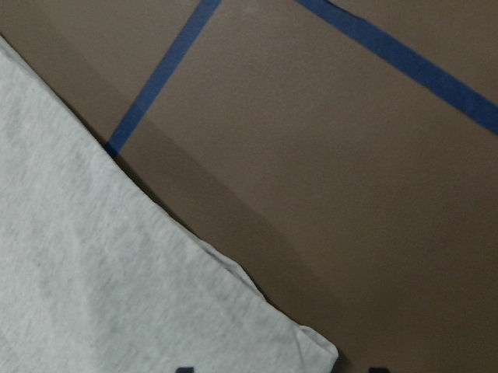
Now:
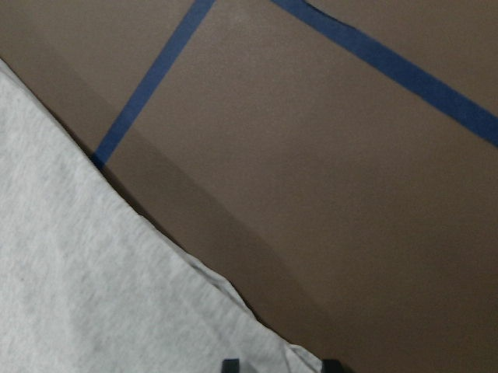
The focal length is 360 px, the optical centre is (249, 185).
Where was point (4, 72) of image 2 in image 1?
[17, 62]
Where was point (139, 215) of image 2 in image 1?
[154, 203]
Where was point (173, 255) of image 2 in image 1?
[187, 241]
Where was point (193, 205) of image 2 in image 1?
[206, 193]
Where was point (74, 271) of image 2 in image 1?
[90, 256]
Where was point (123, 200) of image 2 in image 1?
[138, 188]
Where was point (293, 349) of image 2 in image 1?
[303, 330]
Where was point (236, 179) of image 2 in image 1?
[248, 168]
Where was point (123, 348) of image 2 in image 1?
[139, 329]
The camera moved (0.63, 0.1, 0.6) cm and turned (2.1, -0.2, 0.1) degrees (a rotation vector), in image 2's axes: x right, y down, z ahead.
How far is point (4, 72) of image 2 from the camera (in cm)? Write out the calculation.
Same point in image 1: (17, 62)
Lens distortion: small
Without the rotation = (17, 62) rotated by (-2.1, 0.2, -0.1) degrees = (21, 77)
Shift in x = 21 - 4 = 17 px
Pixels from centre = 21 - 249 = -228 px
Depth = (focal length * move right - pixels from centre * move ahead) / shift = (360 * 0.63 - (-228) * 0.6) / 17 = (226.8 - (-136.8)) / 17 = 363.6 / 17 = 21.4 cm
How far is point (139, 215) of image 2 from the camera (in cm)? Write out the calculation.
Same point in image 1: (154, 203)
Lens distortion: small
Without the rotation = (154, 203) rotated by (-2.1, 0.2, -0.1) degrees = (155, 216)
Shift in x = 155 - 139 = 16 px
Pixels from centre = 155 - 249 = -94 px
Depth = (focal length * move right - pixels from centre * move ahead) / shift = (360 * 0.63 - (-94) * 0.6) / 16 = (226.8 - (-56.4)) / 16 = 283.2 / 16 = 17.7 cm
